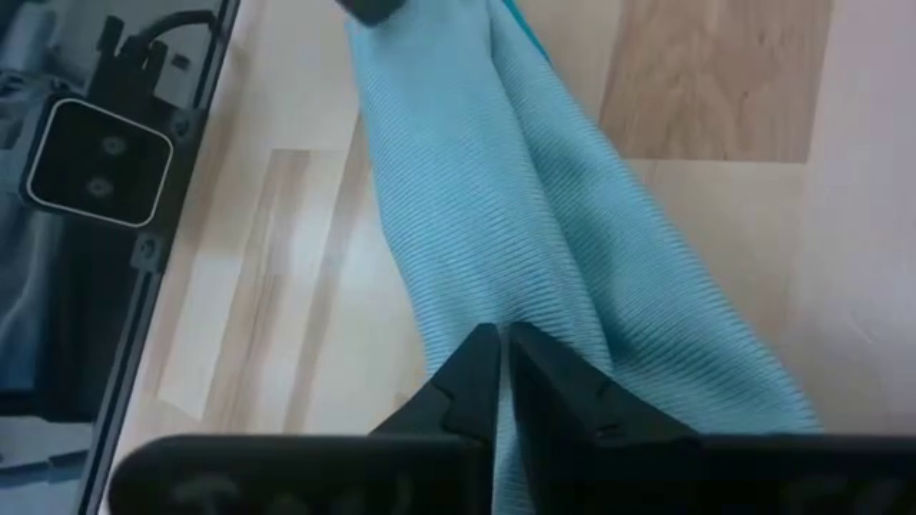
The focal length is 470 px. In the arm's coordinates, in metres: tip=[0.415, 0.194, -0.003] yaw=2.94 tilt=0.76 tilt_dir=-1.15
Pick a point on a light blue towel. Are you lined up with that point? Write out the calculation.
Light blue towel: pixel (536, 241)
Where the gripper would land if it went straight down: (503, 339)
Error right in the image ≈ 0.010 m
Error up in the image ≈ 0.021 m
Image right, in the arm's axes = (cos(yaw), sin(yaw)) = (cos(2.94), sin(2.94)) = (-0.980, 0.200)
Image up, in the arm's axes = (-sin(yaw), cos(yaw)) = (-0.200, -0.980)
Move = error right * image right + error up * image up = 0.010 * (-0.980, 0.200) + 0.021 * (-0.200, -0.980) = (-0.014, -0.019) m
Goal = tip + move = (0.415, 0.194) + (-0.014, -0.019) = (0.401, 0.175) m
Length of the move = sqrt((-0.014)^2 + (-0.019)^2) = 0.024 m
Lined up (within 0.02 m)? 0.024 >= 0.02, so no
